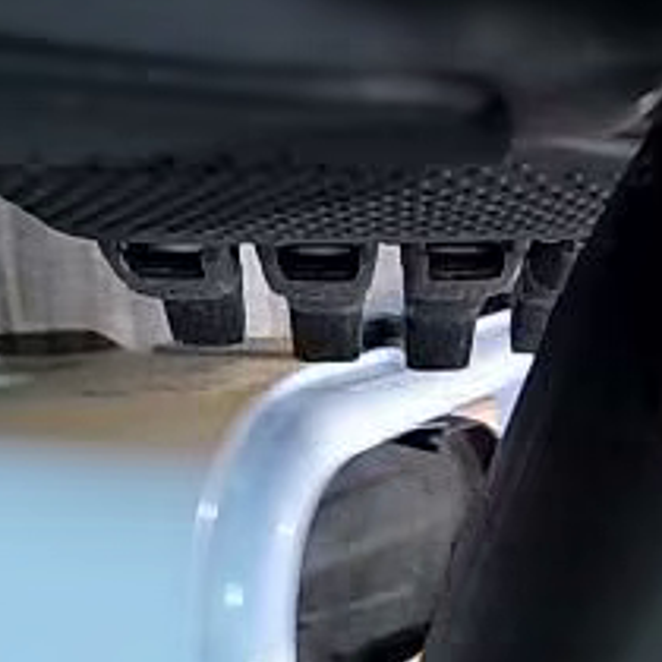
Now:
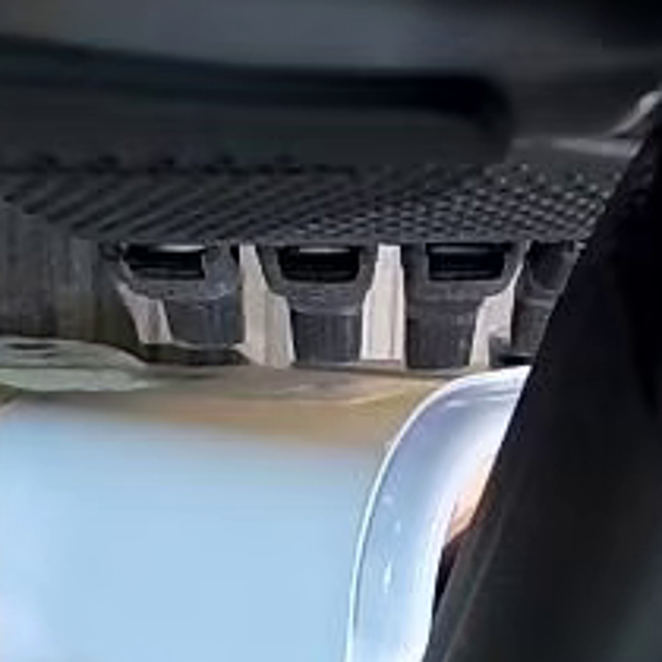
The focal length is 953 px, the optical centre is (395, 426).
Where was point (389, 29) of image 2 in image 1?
on the gripper
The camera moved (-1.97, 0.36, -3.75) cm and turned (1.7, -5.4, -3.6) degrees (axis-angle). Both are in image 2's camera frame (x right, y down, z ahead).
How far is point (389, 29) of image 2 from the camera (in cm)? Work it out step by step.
In image 1: it moves with the camera, so can't triangulate
Depth: about 5.0 cm
